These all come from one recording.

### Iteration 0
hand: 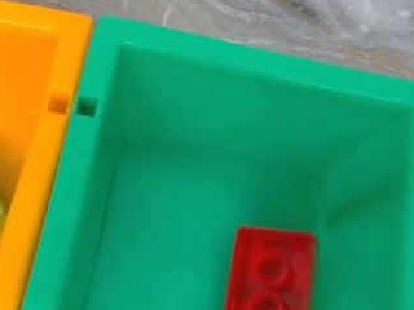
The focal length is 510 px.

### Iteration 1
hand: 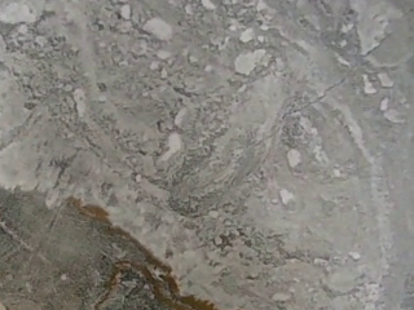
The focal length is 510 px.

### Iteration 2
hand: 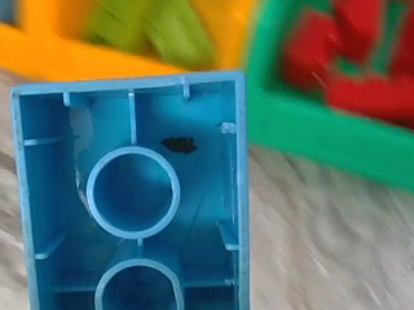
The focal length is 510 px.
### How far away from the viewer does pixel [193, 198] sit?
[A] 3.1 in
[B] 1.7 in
A

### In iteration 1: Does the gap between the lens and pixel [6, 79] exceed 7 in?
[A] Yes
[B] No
B

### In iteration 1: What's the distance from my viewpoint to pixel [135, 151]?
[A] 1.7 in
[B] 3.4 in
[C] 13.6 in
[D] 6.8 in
B

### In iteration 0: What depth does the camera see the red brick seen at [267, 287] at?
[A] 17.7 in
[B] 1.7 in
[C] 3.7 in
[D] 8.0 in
D

